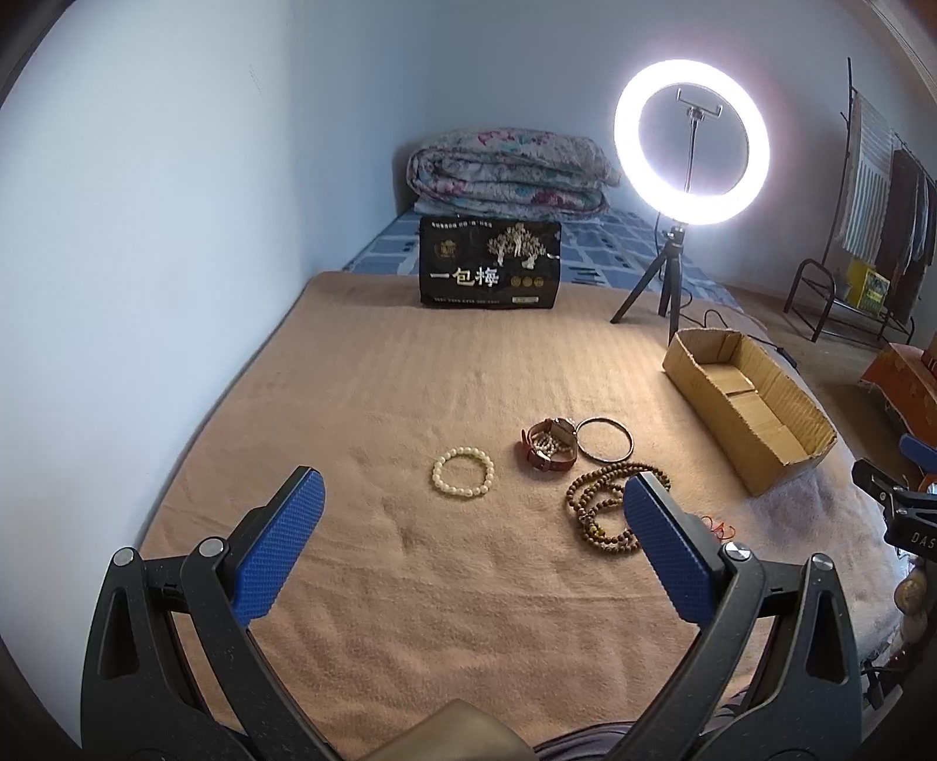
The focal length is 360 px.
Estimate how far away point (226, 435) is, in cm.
35.3
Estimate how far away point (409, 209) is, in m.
1.24
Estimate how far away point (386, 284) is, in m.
0.66
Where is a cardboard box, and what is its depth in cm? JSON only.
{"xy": [772, 432], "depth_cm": 36.8}
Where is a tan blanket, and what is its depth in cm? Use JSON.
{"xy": [417, 598], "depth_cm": 24.2}
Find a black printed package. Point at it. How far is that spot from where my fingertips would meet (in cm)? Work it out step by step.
Where the fingertips would meet: pixel (469, 463), depth ≈ 13.1 cm
Black printed package: pixel (473, 263), depth ≈ 56.9 cm
Forward = object depth - fingertip depth = 56.9 - 13.1 = 43.8 cm
Right of the fingertips ≈ 0.6 cm
Down from the fingertips ≈ -20.8 cm
Total distance = √(forward² + right² + down²) = √(43.8² + 0.6² + (-20.8)²) = 48.5 cm
